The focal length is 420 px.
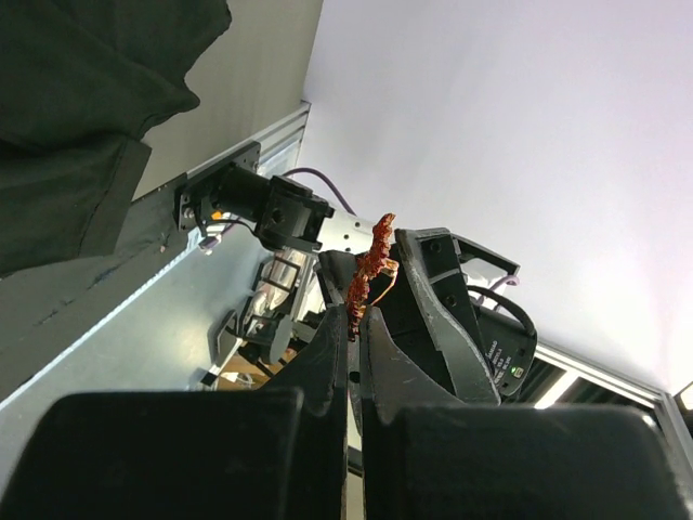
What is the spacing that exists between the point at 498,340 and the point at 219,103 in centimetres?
40.2

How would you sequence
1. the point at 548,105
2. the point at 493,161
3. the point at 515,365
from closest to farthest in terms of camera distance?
the point at 515,365
the point at 548,105
the point at 493,161

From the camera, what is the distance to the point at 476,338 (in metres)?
0.225

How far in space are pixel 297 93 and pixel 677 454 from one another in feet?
3.290

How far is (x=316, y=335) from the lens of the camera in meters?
0.111

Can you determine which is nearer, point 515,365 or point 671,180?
point 515,365

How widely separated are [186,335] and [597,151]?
0.743m

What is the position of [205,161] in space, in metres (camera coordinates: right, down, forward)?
(-0.181, -0.122, 0.521)

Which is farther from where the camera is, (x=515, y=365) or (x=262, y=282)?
(x=262, y=282)

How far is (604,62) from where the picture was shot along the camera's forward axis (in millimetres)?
626

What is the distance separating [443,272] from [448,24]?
57.8 centimetres

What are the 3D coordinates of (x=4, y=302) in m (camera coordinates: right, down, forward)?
(-0.258, 0.031, 0.310)

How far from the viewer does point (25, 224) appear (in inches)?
11.69

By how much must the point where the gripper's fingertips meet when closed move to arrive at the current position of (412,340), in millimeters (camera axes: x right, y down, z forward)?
(32, 25, 86)

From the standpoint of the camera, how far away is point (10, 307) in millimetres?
316

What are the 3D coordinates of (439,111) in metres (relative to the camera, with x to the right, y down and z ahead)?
(0.151, -0.260, 0.732)

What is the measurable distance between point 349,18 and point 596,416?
0.776 m

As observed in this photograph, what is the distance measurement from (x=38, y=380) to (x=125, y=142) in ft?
0.758

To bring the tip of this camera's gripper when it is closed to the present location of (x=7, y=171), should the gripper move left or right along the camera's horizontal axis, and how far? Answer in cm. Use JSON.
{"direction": "left", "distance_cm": 20.3}

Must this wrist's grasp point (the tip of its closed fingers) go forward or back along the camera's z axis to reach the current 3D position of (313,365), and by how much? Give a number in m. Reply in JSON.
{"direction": "back", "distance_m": 0.059}

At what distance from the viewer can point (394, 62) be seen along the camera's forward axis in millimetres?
709

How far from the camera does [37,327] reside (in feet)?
1.154

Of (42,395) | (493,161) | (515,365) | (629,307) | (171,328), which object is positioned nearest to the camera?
(515,365)

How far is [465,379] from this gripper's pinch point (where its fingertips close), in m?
0.098

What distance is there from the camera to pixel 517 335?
306mm

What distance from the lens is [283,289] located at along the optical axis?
1040 mm
